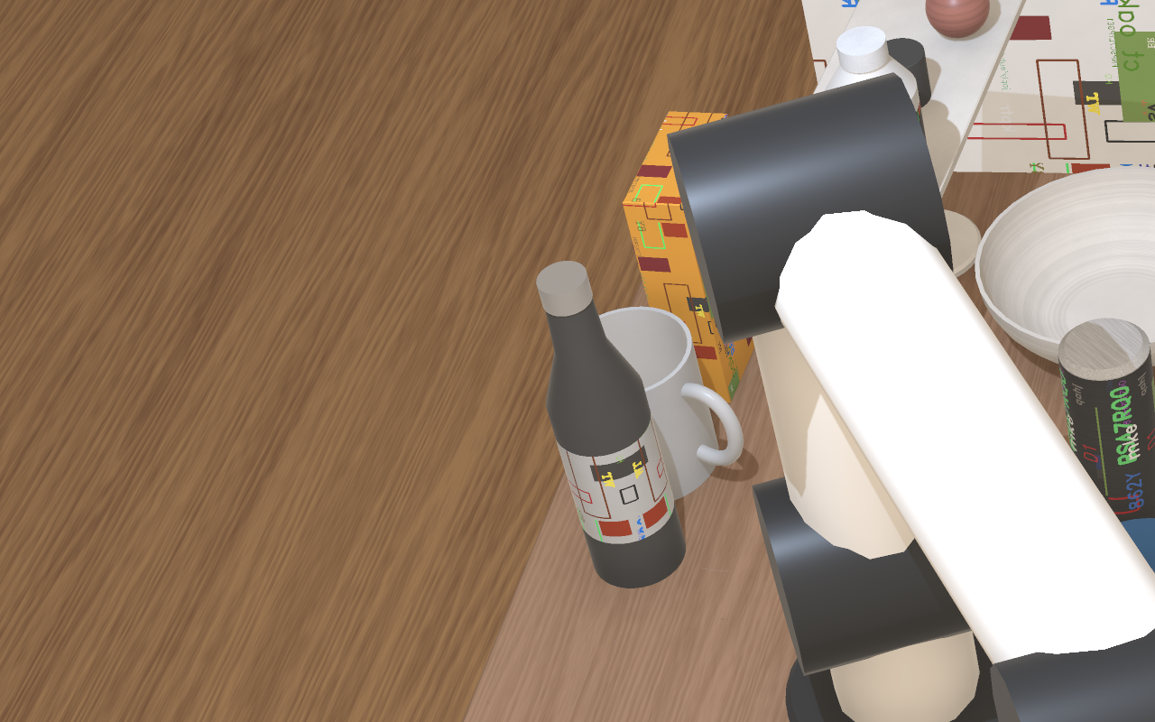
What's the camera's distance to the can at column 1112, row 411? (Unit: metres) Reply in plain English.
Roughly 1.61 m.
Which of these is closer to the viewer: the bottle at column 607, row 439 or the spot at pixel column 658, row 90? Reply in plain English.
The bottle at column 607, row 439 sits closer.
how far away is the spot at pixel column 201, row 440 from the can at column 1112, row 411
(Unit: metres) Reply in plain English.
I get 1.58 m.
